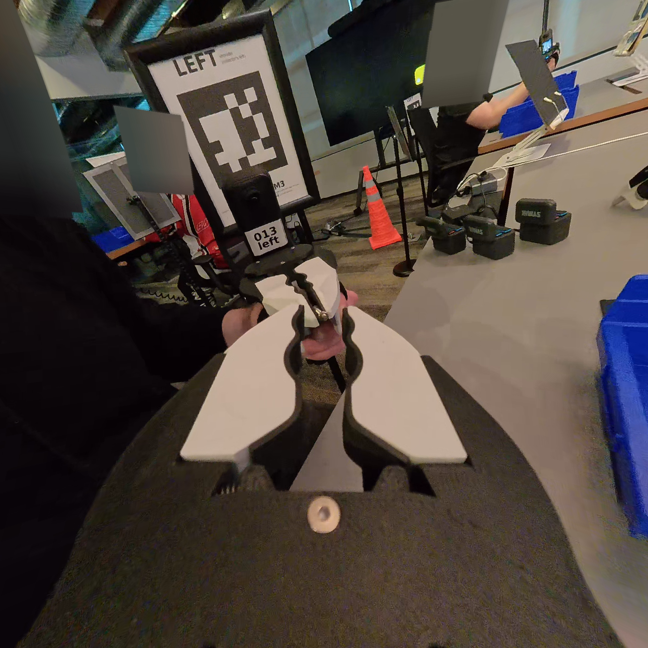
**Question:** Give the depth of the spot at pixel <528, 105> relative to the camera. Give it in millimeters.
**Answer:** 1291 millimeters or so.

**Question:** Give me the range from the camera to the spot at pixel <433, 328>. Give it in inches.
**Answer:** About 17.5 inches from the camera.

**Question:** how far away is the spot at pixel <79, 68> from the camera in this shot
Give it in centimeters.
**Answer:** The camera is 331.9 centimeters from the spot at pixel <79, 68>.

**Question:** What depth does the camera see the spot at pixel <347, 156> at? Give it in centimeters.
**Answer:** Somewhere near 487.2 centimeters.

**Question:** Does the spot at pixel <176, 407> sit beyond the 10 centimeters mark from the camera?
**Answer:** No.

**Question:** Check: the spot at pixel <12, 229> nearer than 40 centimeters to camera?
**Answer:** Yes.

